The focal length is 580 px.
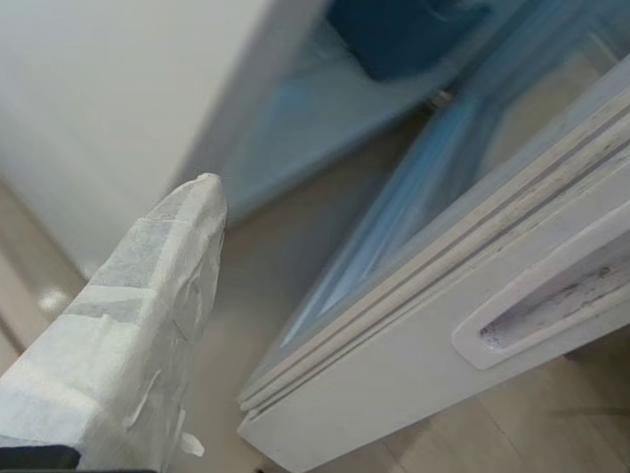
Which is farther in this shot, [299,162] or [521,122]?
[521,122]

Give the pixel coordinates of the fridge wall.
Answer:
(47, 28)

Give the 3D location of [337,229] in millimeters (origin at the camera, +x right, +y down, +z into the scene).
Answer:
(17, -5, 429)

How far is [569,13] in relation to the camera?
1.341 ft

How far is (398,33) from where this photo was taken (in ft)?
1.287

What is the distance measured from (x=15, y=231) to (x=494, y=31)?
1.191 feet

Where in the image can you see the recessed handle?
(625, 275)

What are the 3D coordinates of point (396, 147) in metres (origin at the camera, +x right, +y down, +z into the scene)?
(0.072, -0.078, 0.505)

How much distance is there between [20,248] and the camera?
1.027 feet

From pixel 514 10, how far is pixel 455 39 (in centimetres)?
5.1

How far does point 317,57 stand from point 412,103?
95mm

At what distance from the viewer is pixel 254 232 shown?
39.1 cm

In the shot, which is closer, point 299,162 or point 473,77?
point 299,162

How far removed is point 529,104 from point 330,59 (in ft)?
0.569

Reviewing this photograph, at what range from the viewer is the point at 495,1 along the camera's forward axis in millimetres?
440

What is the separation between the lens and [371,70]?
42.7 centimetres

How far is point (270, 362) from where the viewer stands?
334 mm

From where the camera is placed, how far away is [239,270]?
1.223ft

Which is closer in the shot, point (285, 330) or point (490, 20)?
point (285, 330)
